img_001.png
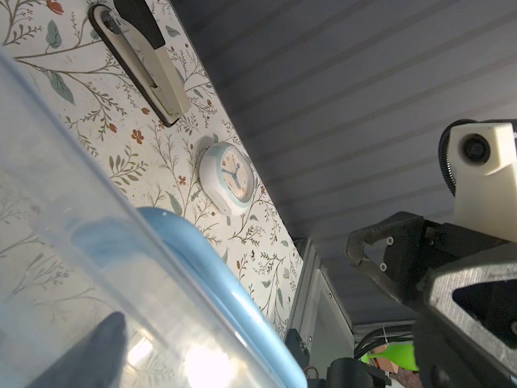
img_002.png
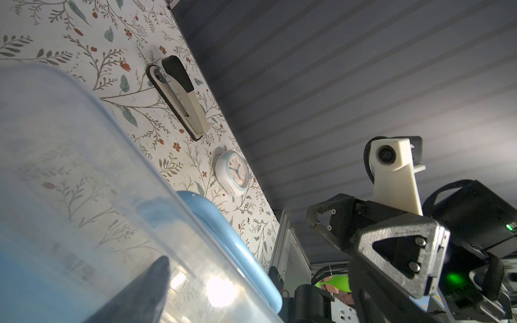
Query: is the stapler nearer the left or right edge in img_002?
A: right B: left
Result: B
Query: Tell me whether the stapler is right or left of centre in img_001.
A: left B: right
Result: A
